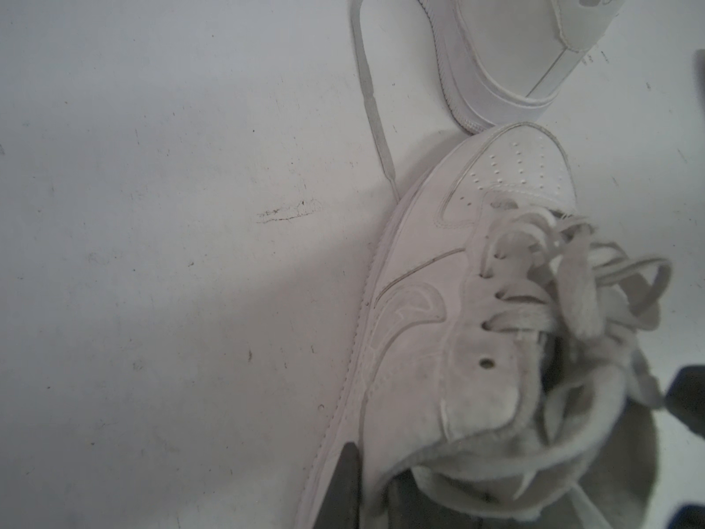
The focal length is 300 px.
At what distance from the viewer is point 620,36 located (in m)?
0.328

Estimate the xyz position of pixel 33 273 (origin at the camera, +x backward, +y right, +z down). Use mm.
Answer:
(-151, -164, 4)

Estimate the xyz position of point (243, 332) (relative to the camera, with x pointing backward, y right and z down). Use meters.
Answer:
(-0.162, -0.060, 0.036)

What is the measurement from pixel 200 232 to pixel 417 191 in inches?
5.18

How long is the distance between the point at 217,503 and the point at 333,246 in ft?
0.457

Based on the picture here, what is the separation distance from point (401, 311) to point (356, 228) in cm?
9.7

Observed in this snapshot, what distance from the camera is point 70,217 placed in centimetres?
16.2

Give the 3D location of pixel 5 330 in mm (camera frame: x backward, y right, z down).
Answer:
(-141, -168, 30)

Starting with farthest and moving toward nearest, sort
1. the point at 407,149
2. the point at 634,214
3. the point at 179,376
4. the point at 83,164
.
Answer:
the point at 634,214, the point at 407,149, the point at 83,164, the point at 179,376

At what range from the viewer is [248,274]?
0.172m

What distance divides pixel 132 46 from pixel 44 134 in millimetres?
77

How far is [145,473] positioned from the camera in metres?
0.136

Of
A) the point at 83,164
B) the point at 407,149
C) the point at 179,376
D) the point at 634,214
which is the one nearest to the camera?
the point at 179,376

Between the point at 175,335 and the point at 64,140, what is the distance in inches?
5.00

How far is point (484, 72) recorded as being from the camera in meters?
0.209

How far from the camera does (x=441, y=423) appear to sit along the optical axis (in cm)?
6.7

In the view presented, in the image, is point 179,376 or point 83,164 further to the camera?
point 83,164

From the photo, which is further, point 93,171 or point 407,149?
point 407,149

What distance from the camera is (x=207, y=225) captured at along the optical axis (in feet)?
0.576

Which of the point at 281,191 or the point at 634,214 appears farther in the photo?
the point at 634,214

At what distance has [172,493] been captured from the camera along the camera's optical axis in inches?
5.33

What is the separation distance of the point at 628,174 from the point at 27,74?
0.448 m

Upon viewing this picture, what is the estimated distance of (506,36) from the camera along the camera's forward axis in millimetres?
190
